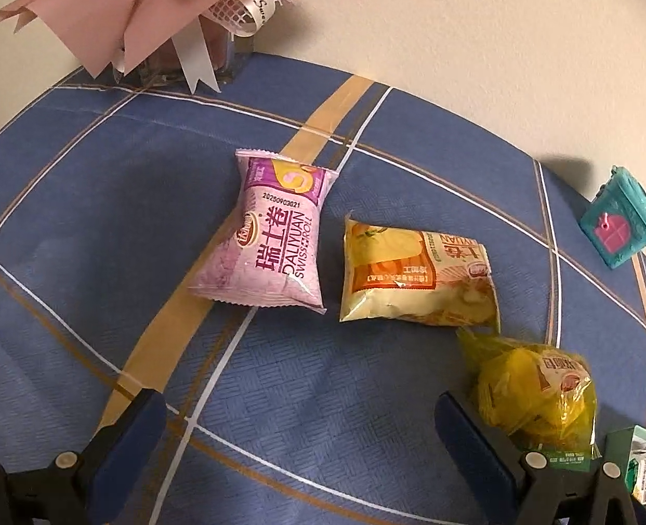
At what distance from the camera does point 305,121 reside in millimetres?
259

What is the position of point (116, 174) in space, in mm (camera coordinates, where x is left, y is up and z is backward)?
(154, 72, -200)

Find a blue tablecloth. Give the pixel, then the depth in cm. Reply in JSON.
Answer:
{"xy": [300, 463], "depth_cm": 12.4}

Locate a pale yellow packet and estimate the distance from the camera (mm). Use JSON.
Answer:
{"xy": [419, 274], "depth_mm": 148}

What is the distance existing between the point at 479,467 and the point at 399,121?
0.967 ft

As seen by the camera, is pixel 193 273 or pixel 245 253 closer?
pixel 245 253

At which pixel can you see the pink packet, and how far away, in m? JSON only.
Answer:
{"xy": [272, 234], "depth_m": 0.149}

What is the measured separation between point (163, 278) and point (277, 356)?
0.077m

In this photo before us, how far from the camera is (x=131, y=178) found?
7.82 inches

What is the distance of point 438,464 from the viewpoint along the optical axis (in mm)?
132

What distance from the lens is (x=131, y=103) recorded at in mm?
255

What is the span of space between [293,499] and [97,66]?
31.1cm

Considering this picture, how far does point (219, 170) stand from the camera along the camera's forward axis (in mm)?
212

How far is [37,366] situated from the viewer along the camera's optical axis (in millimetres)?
118

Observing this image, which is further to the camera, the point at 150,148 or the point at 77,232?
the point at 150,148

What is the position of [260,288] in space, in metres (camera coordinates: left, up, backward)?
(0.028, -0.012, -0.144)

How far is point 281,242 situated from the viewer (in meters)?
0.149

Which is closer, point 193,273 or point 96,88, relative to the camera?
point 193,273

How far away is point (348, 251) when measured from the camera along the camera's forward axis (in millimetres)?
159

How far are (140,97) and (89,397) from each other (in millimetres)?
293
